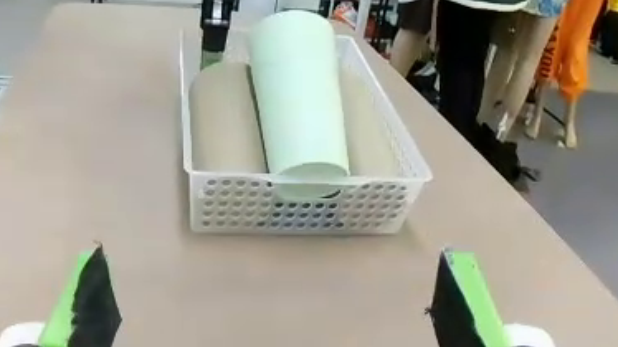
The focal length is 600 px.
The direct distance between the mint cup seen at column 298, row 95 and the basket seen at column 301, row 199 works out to 8.8 cm.
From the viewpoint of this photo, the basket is 49.3 cm away.
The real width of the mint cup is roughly 7.5 cm.
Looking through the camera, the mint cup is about 50.8 cm away.
